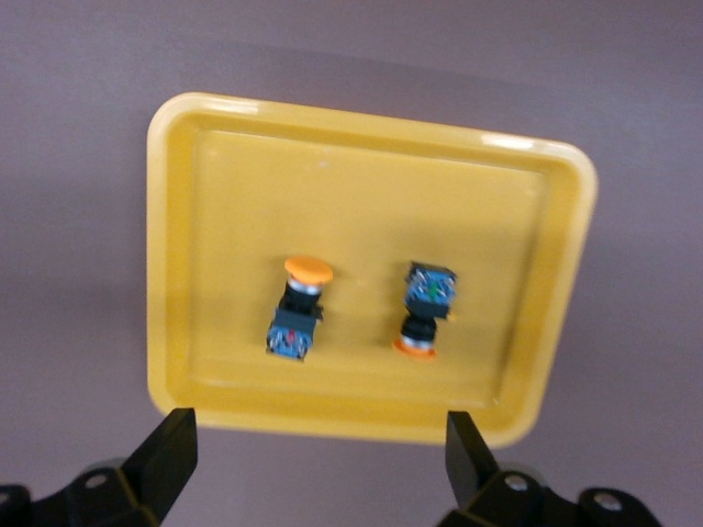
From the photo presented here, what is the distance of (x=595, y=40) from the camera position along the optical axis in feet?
1.048

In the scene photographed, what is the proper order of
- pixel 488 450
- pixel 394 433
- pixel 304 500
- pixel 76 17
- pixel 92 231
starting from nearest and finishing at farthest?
pixel 488 450
pixel 76 17
pixel 92 231
pixel 394 433
pixel 304 500

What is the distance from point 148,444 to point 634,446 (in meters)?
0.467

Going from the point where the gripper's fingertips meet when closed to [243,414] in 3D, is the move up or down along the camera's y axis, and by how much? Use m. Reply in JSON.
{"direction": "down", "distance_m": 0.068}

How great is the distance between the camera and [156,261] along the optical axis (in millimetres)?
321

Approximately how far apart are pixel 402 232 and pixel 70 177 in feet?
0.869

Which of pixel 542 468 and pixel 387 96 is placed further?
pixel 542 468

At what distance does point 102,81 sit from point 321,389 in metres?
0.303

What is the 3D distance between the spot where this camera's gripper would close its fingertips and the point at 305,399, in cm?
22.9

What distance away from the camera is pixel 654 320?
383 millimetres

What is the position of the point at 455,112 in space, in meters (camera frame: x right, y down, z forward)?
(0.078, -0.118, 0.328)

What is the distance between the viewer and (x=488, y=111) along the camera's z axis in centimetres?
32.9

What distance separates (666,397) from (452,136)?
0.332m

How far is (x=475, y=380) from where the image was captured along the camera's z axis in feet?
1.286

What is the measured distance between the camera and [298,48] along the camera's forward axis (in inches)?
12.27

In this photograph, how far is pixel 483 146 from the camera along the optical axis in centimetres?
31.6

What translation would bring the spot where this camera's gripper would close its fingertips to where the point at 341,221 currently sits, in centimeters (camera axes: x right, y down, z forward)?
(0.0, -9.6, 18.3)

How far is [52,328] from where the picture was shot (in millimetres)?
359

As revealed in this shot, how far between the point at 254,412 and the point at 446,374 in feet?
0.572

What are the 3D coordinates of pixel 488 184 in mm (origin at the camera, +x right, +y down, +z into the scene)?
(109, -65, 344)

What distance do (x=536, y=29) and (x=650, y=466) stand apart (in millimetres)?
428

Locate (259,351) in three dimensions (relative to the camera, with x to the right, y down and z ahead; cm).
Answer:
(-8.3, 7.6, 37.4)

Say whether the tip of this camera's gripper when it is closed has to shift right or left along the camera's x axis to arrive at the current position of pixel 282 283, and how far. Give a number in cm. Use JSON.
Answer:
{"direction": "left", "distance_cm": 4.9}

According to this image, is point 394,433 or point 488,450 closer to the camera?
point 488,450

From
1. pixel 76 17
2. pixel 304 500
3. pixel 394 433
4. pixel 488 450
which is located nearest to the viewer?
pixel 488 450

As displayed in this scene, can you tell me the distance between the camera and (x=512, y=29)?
0.315m

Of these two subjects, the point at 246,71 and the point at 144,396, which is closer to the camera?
the point at 246,71
